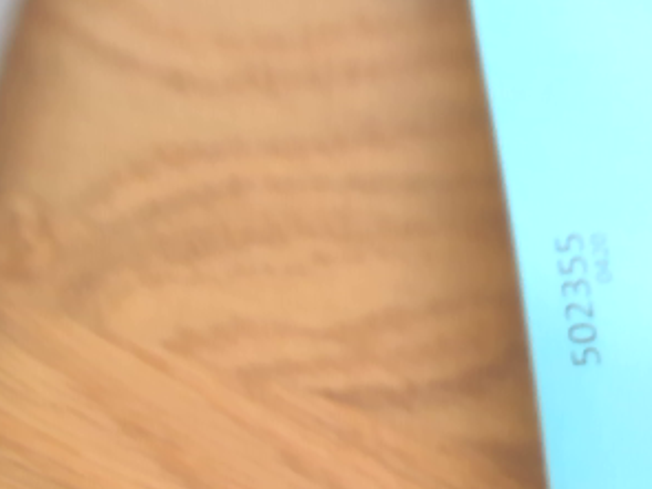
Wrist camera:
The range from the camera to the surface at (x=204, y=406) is 18.3 centimetres.
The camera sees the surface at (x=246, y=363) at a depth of 18.3 centimetres.
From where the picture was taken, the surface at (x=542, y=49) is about 16.2 centimetres away.
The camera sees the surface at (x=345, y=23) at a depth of 18.0 centimetres.
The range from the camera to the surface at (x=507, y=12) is 16.4 centimetres.
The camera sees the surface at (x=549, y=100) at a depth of 16.1 centimetres.
